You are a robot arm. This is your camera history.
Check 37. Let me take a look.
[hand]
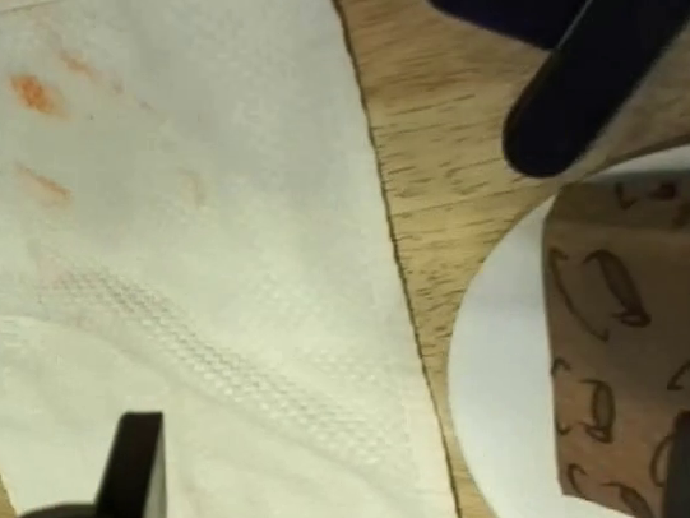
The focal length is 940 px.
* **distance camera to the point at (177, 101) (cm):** 31
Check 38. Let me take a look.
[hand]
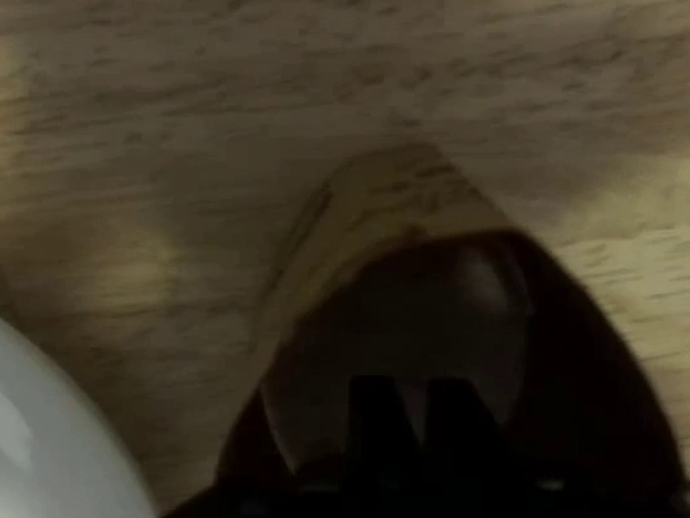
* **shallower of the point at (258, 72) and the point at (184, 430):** point at (258, 72)
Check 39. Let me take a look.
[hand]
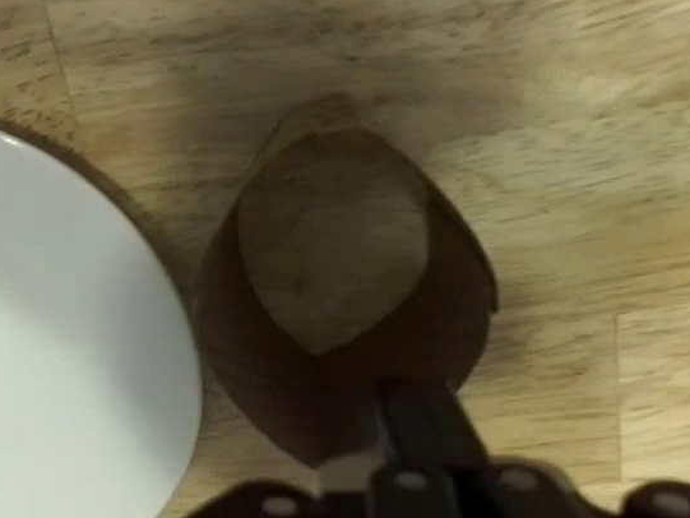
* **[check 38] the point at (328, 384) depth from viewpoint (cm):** 19
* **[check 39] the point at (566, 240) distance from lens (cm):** 29
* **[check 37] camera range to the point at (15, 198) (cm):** 38
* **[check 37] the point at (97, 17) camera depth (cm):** 31
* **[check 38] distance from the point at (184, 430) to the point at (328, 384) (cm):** 3
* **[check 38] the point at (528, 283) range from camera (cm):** 18
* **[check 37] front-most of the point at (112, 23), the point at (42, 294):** point at (112, 23)
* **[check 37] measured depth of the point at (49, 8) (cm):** 32
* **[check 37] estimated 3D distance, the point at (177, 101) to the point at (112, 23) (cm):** 3
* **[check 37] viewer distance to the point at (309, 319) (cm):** 33
